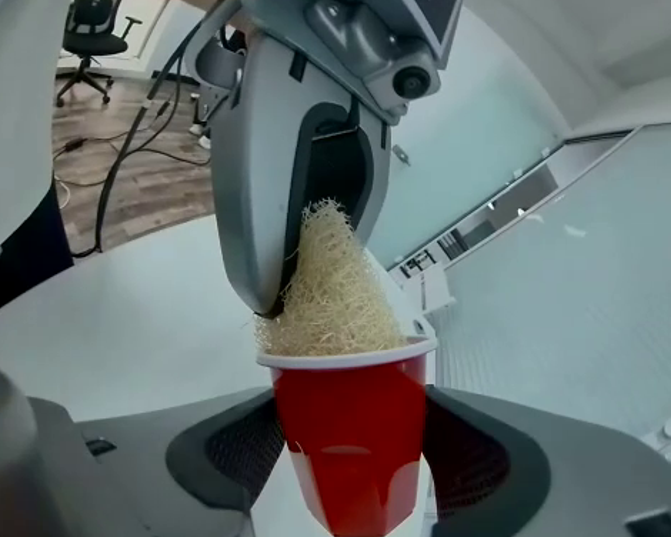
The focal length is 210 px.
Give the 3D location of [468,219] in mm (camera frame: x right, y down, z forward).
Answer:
(1265, -487, 1810)

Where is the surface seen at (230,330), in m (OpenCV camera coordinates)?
(-0.131, 0.076, 0.251)

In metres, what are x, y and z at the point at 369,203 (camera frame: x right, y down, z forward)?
(0.018, -0.036, 0.115)

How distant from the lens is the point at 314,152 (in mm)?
108

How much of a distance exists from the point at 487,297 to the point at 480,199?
140.0cm

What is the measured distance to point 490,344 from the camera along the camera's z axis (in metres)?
0.501

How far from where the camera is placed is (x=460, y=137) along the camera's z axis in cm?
150.1

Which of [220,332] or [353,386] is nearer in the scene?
[353,386]

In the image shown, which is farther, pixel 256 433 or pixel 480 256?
pixel 480 256

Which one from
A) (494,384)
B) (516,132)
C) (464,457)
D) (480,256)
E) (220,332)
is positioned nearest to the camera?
(464,457)

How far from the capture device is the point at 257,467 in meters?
0.071

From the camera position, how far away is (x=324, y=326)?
0.227 feet

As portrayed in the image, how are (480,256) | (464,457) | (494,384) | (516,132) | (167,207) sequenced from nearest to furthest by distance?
(464,457) < (494,384) < (480,256) < (167,207) < (516,132)

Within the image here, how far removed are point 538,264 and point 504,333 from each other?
1.005 ft

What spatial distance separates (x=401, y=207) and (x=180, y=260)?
6.323 ft

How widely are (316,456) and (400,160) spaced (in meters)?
2.066

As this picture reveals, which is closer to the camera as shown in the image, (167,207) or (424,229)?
(167,207)

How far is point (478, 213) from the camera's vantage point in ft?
5.626

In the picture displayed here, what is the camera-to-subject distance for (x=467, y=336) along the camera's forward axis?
60.1 cm

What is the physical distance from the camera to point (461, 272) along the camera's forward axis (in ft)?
3.109

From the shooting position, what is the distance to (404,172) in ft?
5.853

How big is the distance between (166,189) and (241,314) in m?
1.332

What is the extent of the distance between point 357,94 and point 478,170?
2046 millimetres
